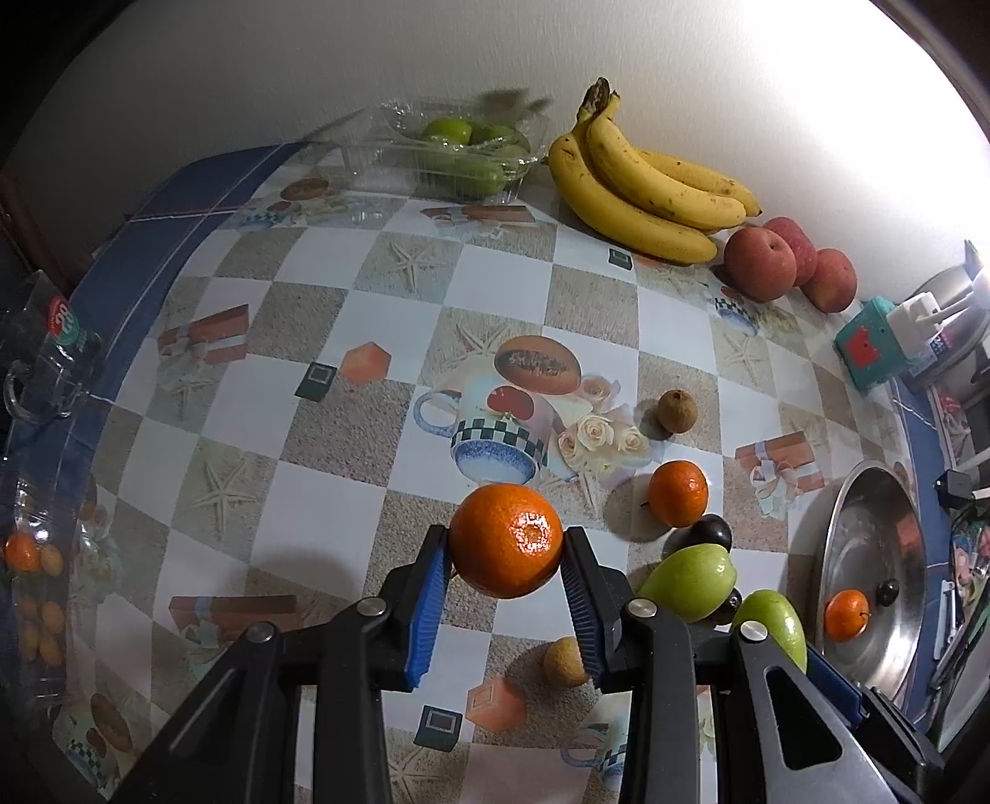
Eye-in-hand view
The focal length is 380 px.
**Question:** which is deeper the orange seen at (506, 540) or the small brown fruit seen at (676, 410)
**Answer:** small brown fruit

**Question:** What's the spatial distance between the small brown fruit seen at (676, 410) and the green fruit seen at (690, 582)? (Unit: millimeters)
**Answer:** 100

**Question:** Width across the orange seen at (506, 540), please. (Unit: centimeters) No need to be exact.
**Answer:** 3

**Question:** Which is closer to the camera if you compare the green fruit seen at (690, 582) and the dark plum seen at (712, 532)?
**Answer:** green fruit

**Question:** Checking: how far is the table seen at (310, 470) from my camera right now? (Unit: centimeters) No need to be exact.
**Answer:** 19

